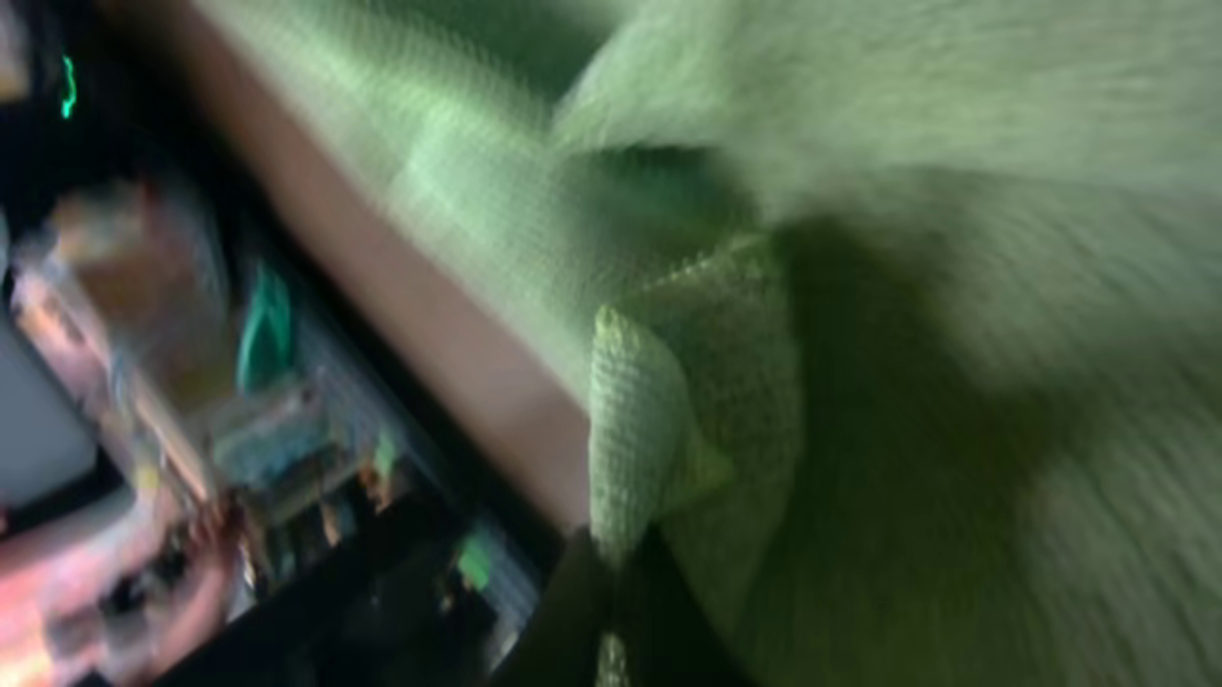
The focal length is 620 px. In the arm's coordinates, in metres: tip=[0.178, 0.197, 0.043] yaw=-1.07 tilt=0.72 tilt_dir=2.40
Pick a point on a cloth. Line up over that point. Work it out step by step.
Cloth: at (898, 382)
Where the gripper would land: (743, 420)
Gap right in the picture ≈ 0.021 m
Gap up in the picture ≈ 0.009 m
Picture right, in the arm's axes = (cos(yaw), sin(yaw)) = (cos(-1.07), sin(-1.07)) = (0.480, -0.877)
Picture up, in the arm's axes = (-sin(yaw), cos(yaw)) = (0.877, 0.480)
Move = gap right · picture right + gap up · picture up = 0.021 · (0.480, -0.877) + 0.009 · (0.877, 0.480) = (0.018, -0.014) m
Goal = tip + move = (0.178, 0.197) + (0.018, -0.014) = (0.196, 0.183) m
Distance to move = √(0.018² + (-0.014)²) = 0.023 m
Lined up to begin with (within 0.02 m)? 0.023 ≥ 0.02, so no
